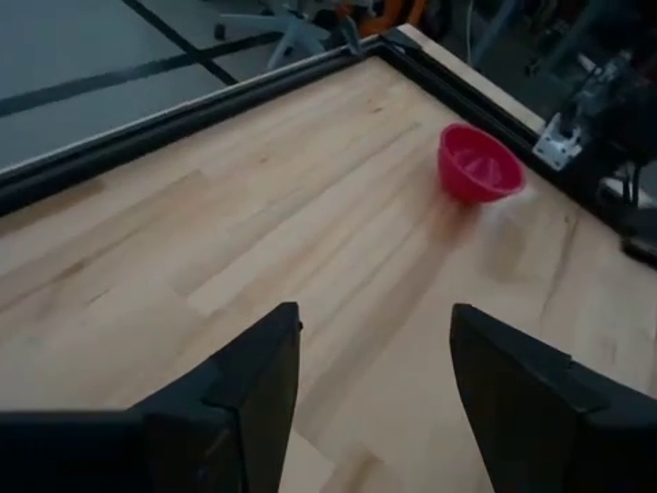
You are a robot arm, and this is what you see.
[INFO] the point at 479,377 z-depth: 9 cm
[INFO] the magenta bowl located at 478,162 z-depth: 55 cm
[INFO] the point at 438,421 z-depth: 34 cm
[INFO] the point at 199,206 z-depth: 39 cm
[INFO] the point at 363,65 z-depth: 66 cm
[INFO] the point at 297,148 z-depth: 49 cm
